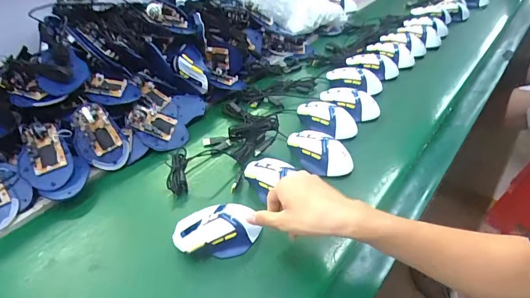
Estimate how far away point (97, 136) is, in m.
0.575
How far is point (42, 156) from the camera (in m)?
0.532
